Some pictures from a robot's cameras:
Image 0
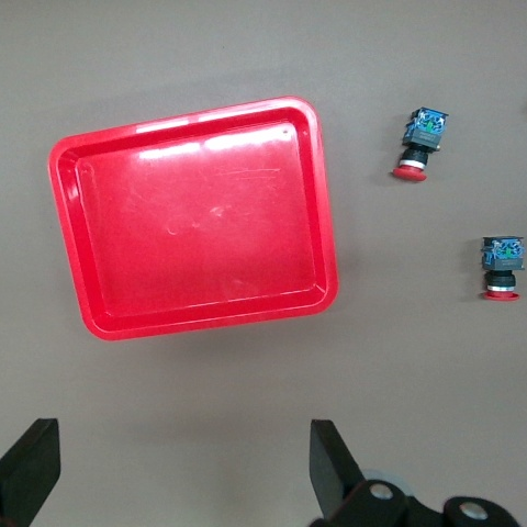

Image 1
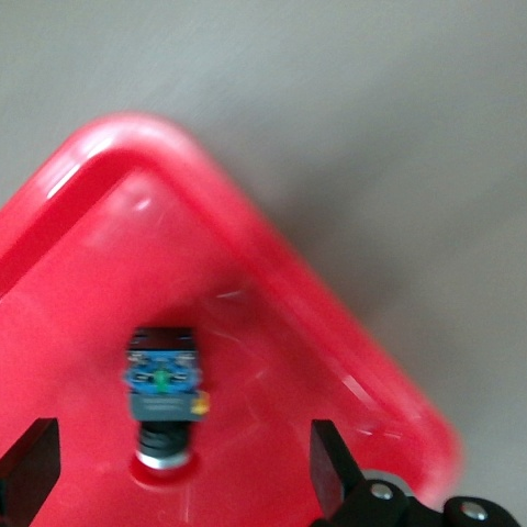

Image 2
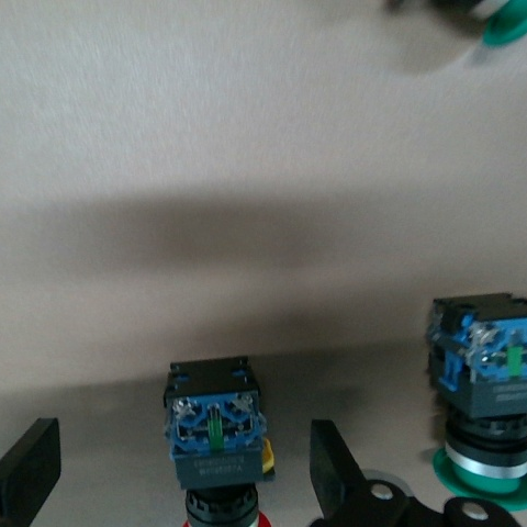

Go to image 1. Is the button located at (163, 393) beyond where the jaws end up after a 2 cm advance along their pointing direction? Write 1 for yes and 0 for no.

1

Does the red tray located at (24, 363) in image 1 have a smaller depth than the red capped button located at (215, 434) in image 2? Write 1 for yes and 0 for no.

0

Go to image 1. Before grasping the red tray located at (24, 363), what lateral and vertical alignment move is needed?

9.1 cm left; 0.5 cm up

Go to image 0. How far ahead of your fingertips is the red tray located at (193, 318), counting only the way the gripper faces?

38.9 cm

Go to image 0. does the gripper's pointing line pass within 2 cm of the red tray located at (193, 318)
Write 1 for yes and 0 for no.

0

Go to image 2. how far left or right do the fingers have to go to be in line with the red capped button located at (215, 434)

1.1 cm right

